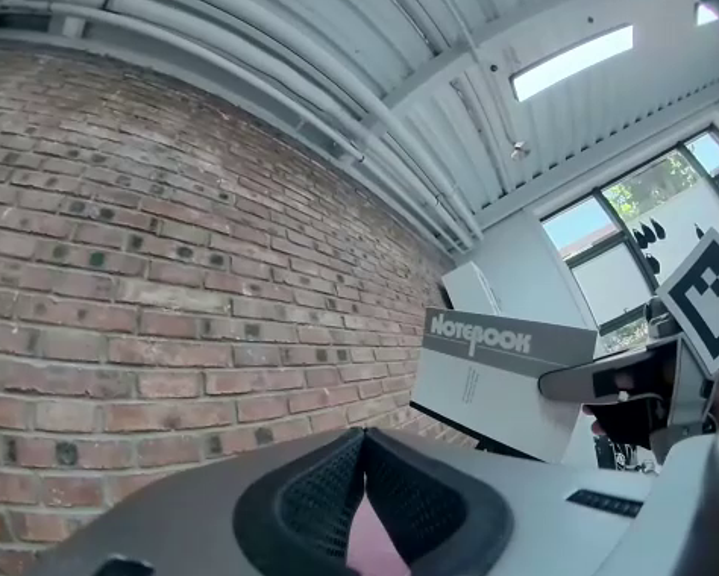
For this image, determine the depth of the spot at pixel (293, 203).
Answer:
Approximately 866 mm.
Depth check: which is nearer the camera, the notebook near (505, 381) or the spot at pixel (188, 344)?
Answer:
Looks like the notebook near (505, 381).
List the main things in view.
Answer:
Brick wall, ceiling pipes, ceiling light, windows, notebook, gripper fingers, black and white marker
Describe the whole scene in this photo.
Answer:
The view is tilted, looking across an indoor space with a large wall on the left and a pale ribbed ceiling with pipes and beams overhead. A grey and white item printed with a title sits near the middle, with black gripper fingers at the bottom. Windows on the right let in daylight, and a black and white square marker stands at the right edge.
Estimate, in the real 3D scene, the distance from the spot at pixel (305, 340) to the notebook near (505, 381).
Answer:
I'd say 504 mm.
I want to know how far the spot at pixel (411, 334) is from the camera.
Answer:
Roughly 1074 mm from the viewpoint.
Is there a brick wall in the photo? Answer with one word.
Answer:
Yes
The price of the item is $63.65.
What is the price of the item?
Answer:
The item costs $63.65.
